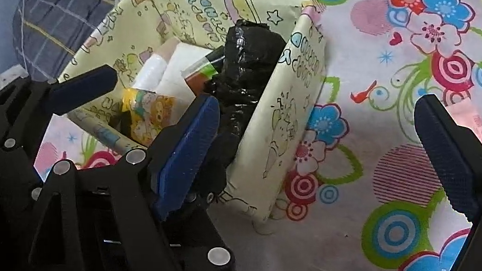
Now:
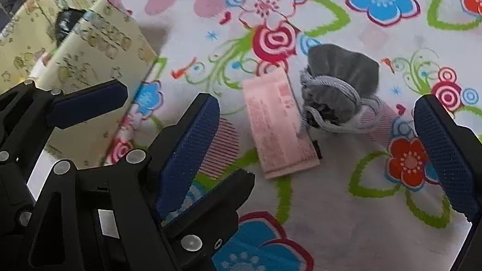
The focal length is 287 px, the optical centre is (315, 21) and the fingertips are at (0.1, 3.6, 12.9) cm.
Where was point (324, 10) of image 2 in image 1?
out of view
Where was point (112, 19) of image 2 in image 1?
[312, 41]
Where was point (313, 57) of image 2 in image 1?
out of view
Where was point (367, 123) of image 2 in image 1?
out of view
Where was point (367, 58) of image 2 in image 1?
out of view
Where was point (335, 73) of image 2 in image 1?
out of view
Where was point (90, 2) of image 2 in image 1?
[262, 12]
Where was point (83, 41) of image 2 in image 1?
[293, 73]
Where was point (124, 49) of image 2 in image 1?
[314, 74]
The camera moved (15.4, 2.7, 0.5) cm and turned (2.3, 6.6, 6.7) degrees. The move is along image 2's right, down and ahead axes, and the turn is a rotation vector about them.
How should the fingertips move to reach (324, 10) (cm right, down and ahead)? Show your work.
In image 1: out of view, so can't triangulate
Depth ≈ 30.2 cm
Right of the camera = (x − centre x) × depth ÷ focal length = (324 − 315) × 30.2 ÷ 287 = 0.9 cm
Down from the camera = (y − centre y) × depth ÷ focal length = (10 − 21) × 30.2 ÷ 287 = -1.2 cm
From the fingertips = (right, down, depth) − fingertips = (0.9, -1.2, 30.2) − (0.1, 3.6, 12.9) = (0.8, -4.8, 17.3) cm
Is that point where the fingertips would close? no
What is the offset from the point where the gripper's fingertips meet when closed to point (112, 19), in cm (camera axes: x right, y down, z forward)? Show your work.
In image 1: (312, 41)
Lens distortion: too large to triangulate
Depth ≈ 20.4 cm
Right of the camera ≈ -17.8 cm
Down from the camera ≈ -0.2 cm
From the fingertips = (right, down, depth) − fingertips = (-17.8, -0.2, 20.4) − (0.1, 3.6, 12.9) = (-17.9, -3.8, 7.5) cm
Is that point where the fingertips would close? no
